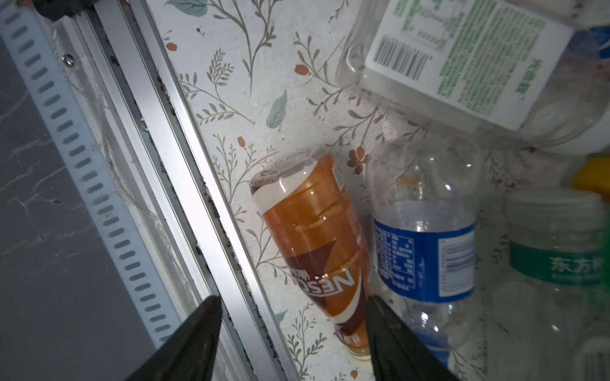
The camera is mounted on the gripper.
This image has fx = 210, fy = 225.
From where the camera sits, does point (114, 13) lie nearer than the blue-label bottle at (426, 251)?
No.

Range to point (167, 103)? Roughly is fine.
I'd say 18 cm.

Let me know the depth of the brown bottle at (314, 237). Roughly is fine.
Looks like 12 cm.

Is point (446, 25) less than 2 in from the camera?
No.

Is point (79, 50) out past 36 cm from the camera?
No.

